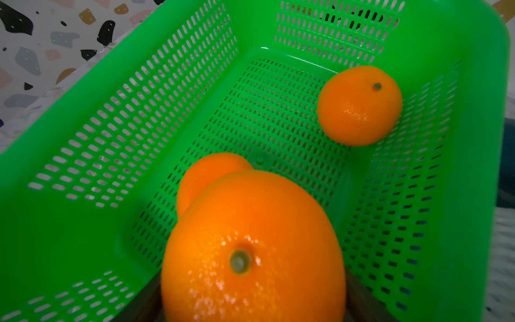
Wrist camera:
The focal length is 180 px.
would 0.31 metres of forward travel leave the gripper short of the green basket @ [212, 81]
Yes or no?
No.

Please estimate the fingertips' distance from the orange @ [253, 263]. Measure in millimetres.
Approx. 43 millimetres.

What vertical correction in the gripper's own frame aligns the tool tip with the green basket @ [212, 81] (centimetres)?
6.9 centimetres up.

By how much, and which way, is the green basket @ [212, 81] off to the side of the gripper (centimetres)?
5.6 centimetres left.

